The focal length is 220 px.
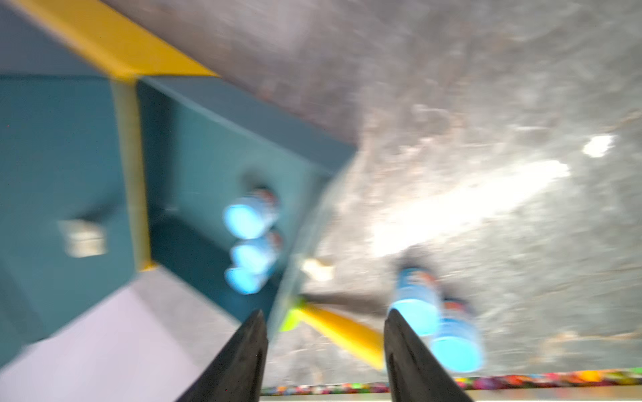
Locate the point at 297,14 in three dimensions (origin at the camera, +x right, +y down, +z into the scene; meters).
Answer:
(-0.016, -0.113, 0.150)

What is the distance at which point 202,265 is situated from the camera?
0.250 m

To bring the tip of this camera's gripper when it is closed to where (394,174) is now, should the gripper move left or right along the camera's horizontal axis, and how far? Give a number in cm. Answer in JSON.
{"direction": "right", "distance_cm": 5.2}

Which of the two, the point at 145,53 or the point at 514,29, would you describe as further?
the point at 145,53

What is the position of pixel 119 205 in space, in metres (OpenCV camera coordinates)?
(-0.151, 0.006, 0.168)

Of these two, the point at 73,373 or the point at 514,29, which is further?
the point at 73,373

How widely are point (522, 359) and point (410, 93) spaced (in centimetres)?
21.3

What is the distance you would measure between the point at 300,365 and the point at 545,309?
293mm

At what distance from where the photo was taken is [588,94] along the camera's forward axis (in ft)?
0.363

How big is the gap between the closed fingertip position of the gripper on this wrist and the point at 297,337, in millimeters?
241

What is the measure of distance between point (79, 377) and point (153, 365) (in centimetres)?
12.2

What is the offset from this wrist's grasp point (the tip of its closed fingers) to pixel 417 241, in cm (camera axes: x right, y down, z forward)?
(7.4, -1.8, 8.2)

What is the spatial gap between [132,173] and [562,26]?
0.266 m

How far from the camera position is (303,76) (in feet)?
0.538

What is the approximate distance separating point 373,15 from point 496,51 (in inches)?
2.72

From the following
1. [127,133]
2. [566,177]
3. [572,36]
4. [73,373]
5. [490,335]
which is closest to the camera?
[572,36]

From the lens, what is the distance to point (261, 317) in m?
0.095

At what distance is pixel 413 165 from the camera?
0.157m

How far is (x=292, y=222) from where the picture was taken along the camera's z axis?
0.223 meters

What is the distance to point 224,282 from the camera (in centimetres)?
24.3

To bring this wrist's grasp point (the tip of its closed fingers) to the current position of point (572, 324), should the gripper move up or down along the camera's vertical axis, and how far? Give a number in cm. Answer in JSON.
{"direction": "down", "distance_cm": 3.1}

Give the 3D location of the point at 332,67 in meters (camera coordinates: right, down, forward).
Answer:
(0.007, -0.082, 0.153)

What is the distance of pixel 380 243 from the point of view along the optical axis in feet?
0.629

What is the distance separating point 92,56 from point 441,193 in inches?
9.13

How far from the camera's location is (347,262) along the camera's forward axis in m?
0.215

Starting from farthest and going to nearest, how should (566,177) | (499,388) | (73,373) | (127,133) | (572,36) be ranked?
(73,373), (499,388), (127,133), (566,177), (572,36)
